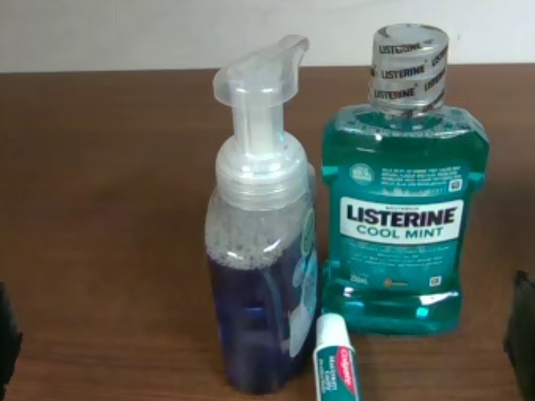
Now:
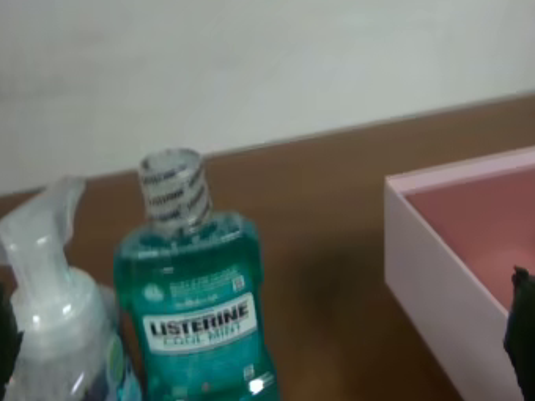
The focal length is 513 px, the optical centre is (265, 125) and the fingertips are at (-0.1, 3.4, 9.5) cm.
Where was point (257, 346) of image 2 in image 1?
[452, 258]
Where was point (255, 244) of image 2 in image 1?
[484, 148]
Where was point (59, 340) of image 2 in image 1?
[263, 194]
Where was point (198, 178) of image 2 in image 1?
[441, 60]
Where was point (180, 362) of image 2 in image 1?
[367, 252]
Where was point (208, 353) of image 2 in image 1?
[400, 250]
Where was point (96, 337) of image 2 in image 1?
[299, 202]
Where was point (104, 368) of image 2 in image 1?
[301, 235]
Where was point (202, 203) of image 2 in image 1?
[438, 89]
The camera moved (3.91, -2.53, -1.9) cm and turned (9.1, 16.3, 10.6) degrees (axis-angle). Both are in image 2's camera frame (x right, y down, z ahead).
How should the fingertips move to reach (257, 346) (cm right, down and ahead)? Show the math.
In image 1: (452, 258)
Lens distortion: small
With the camera's turn undone = (452, 258) rotated by (-9.1, -16.3, -10.6) degrees = (332, 314)
Parallax in x = 332 - 257 = 75 px
Pixels from centre = 332 - 265 = 67 px
Depth = (focal length · move right - pixels from centre · move ahead) / parallax = (513 · 3.91 - 67 · (-1.9)) / 75 = (2005.83 - (-127.3)) / 75 = 2133.13 / 75 = 28.4 cm
Right of the camera = (x - centre x) · depth / focal length = (257 - 265) · 28.4 / 513 = -0.4 cm
Down from the camera = (y - centre y) · depth / focal length = (346 - 125) · 28.4 / 513 = 12.2 cm
Offset = (right, down, depth) - fingertips = (-0.4, 12.2, 28.4) - (-0.1, 3.4, 9.5) = (-0.3, 8.8, 18.9) cm
Between the fingers? no
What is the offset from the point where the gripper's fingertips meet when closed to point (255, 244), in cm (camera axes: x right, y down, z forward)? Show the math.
In image 1: (484, 148)
Lens distortion: small
With the camera's turn undone = (484, 148) rotated by (-9.1, -16.3, -10.6) degrees = (336, 201)
Parallax in x = 336 - 255 = 81 px
Pixels from centre = 336 - 265 = 71 px
Depth = (focal length · move right - pixels from centre · move ahead) / parallax = (513 · 3.91 - 71 · (-1.9)) / 81 = (2005.83 - (-134.9)) / 81 = 2140.73 / 81 = 26.4 cm
Right of the camera = (x - centre x) · depth / focal length = (255 - 265) · 26.4 / 513 = -0.5 cm
Down from the camera = (y - centre y) · depth / focal length = (244 - 125) · 26.4 / 513 = 6.1 cm
Offset = (right, down, depth) - fingertips = (-0.5, 6.1, 26.4) - (-0.1, 3.4, 9.5) = (-0.4, 2.7, 16.9) cm
Between the fingers? no
